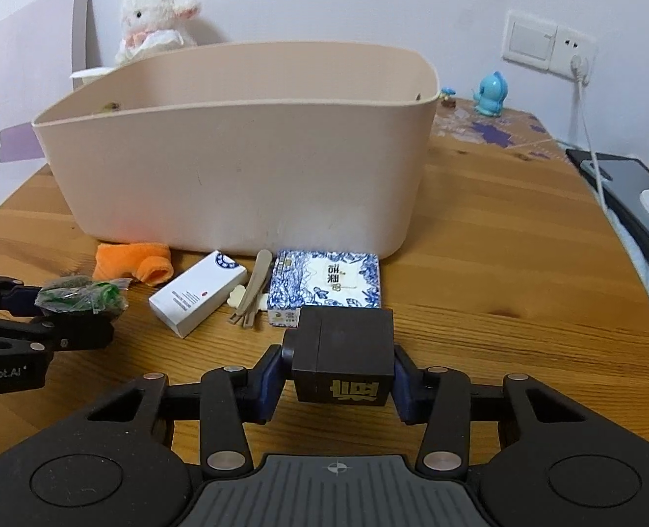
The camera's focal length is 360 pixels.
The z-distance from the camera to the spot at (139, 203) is 21 cm.
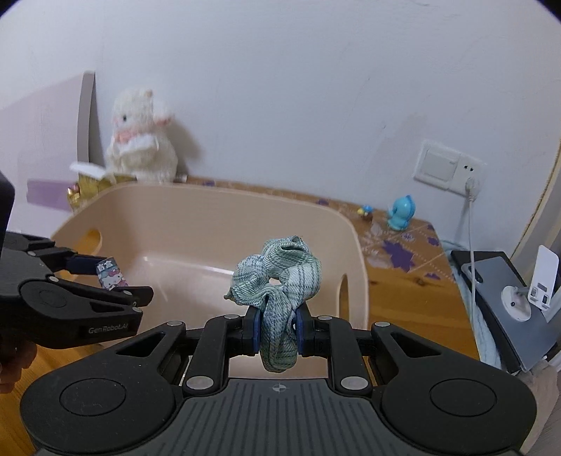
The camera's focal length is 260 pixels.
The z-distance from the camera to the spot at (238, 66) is 40 cm.
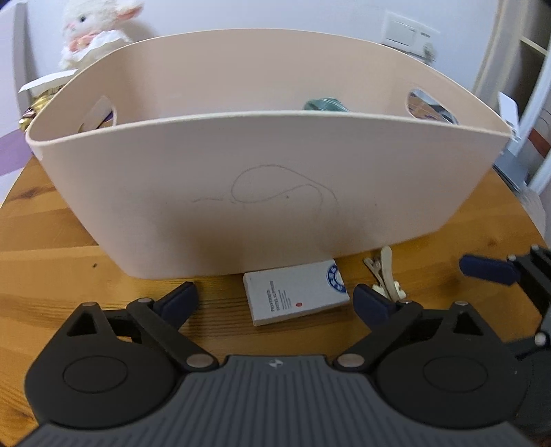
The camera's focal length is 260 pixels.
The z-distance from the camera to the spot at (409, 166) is 9 cm.
